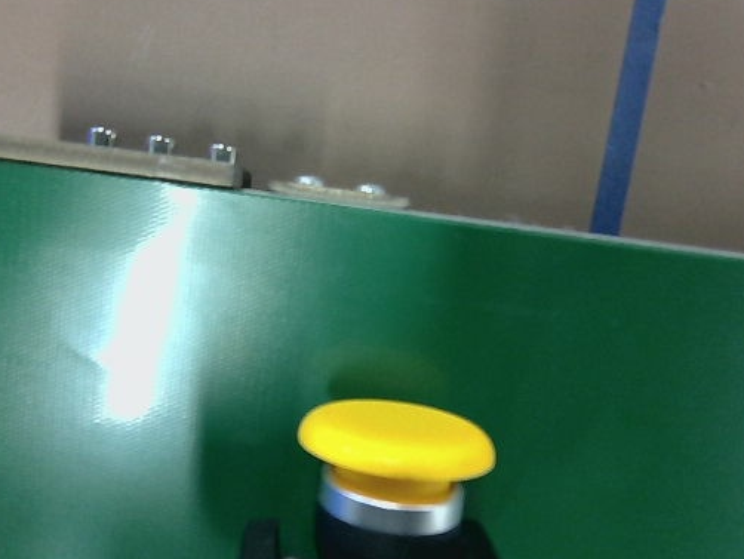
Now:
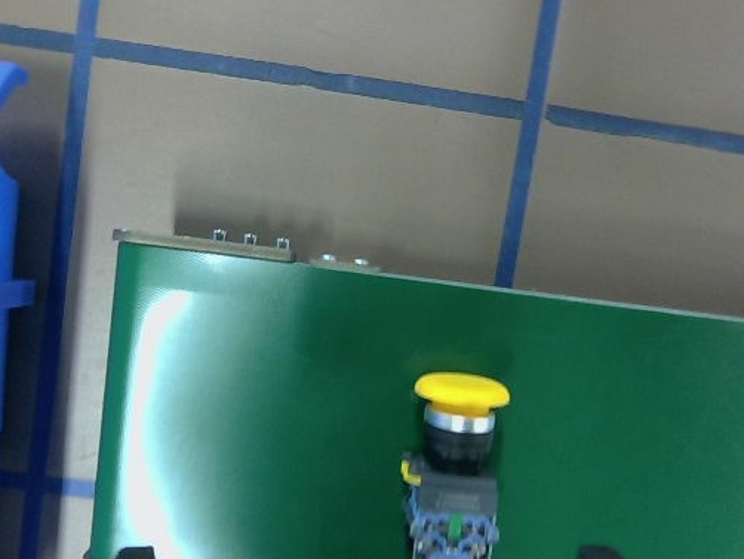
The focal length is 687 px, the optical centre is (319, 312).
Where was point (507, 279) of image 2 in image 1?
[609, 228]
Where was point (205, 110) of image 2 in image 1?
out of view
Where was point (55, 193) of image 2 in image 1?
out of view
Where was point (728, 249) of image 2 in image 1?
out of view
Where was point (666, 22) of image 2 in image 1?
out of view
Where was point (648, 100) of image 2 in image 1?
out of view
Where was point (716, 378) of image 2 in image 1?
out of view
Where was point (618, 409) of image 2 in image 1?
out of view
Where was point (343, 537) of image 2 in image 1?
out of view
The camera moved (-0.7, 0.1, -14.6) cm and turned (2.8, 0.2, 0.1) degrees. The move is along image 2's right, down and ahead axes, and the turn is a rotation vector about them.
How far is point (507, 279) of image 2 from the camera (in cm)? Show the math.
Match in image 1: (609, 228)
Lens distortion: small
With the camera's turn undone = (609, 228) rotated by (-2.8, -0.2, -0.1) degrees = (605, 261)
Shift in x = 605 - 507 = 98 px
Pixels from centre = 605 - 319 = 286 px
Depth = (focal length * move right - pixels from centre * move ahead) / shift = (687 * (-0.7) - 286 * (-14.6)) / 98 = (-480.9 - (-4175.6)) / 98 = 3694.7 / 98 = 37.7 cm
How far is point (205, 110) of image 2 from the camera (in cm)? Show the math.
Match in image 1: out of view, so can't triangulate
Depth by eye: about 36.6 cm
